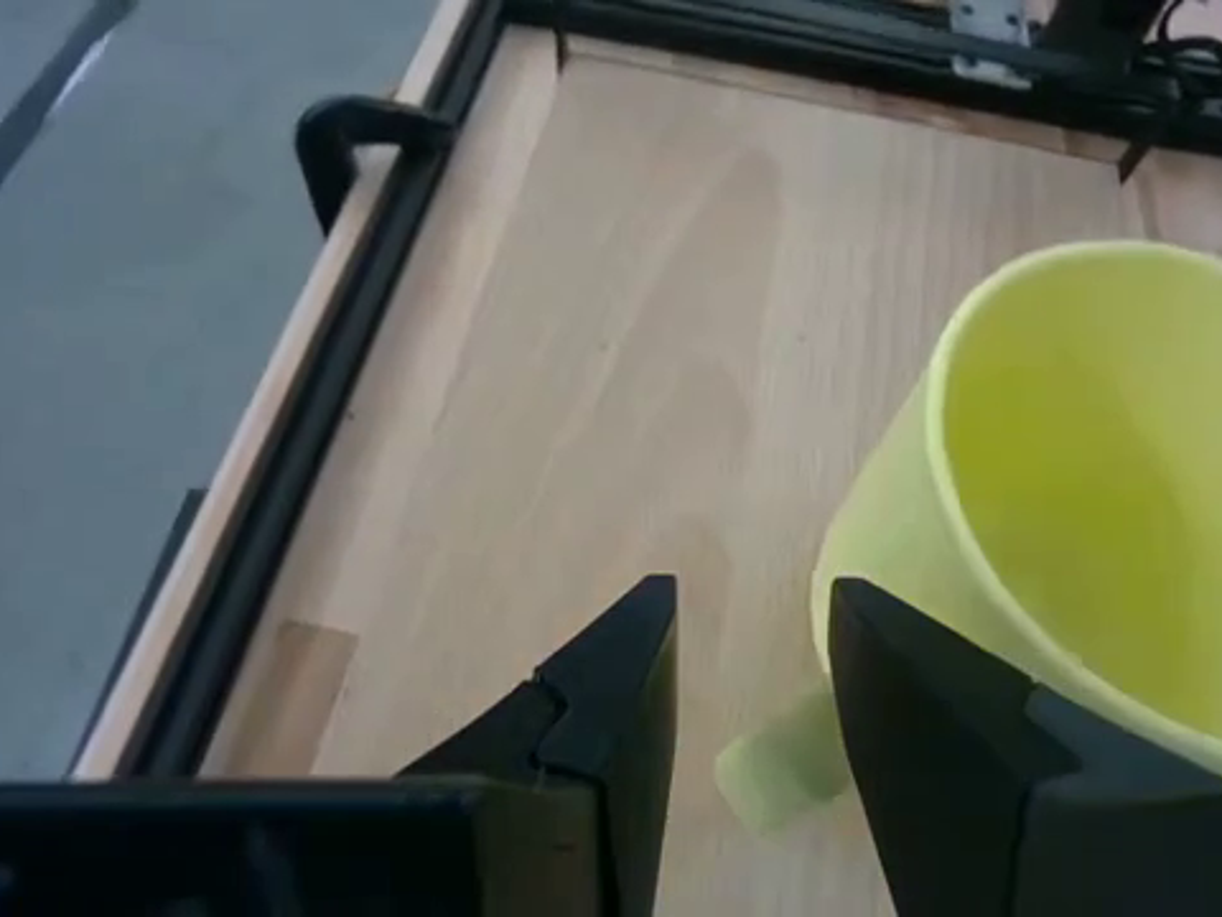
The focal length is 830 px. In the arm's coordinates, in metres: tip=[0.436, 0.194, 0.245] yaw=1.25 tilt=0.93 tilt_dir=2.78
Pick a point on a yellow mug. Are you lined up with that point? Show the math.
Yellow mug: pixel (1164, 497)
Going straight down, the gripper lands at: (709, 761)
Offset right in the image: about 0.078 m
Offset up in the image: about 0.032 m
Image right, in the arm's axes = (cos(yaw), sin(yaw)) = (cos(1.25), sin(1.25)) = (0.315, 0.949)
Image up, in the arm's axes = (-sin(yaw), cos(yaw)) = (-0.949, 0.315)
Move = offset right * image right + offset up * image up = 0.078 * (0.315, 0.949) + 0.032 * (-0.949, 0.315) = (-0.006, 0.084) m
New position = tip + move = (0.436, 0.194) + (-0.006, 0.084) = (0.430, 0.278) m
Length of the move = sqrt((-0.006)^2 + 0.084^2) = 0.084 m
Lined up (within 0.02 m)? 0.084 >= 0.02, so no
